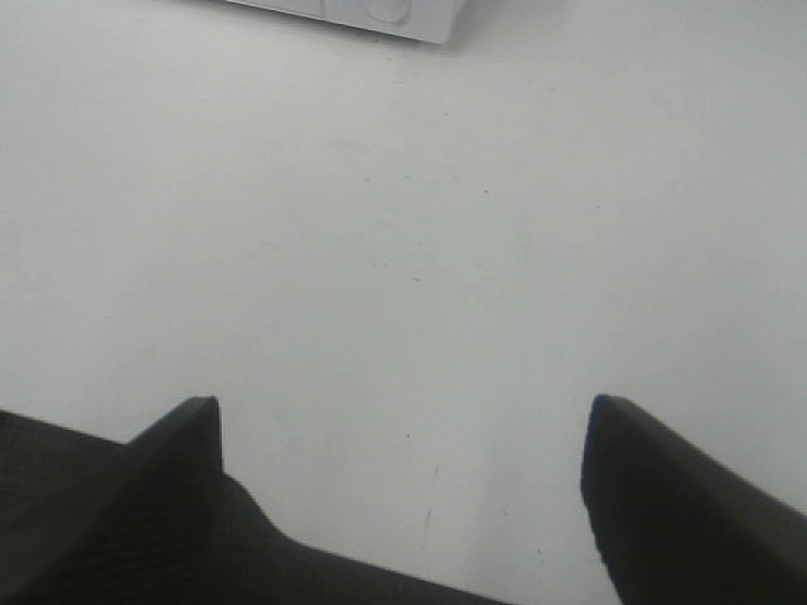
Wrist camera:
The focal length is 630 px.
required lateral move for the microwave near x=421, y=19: right
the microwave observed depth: 438 millimetres
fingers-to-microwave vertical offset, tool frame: up 83 millimetres
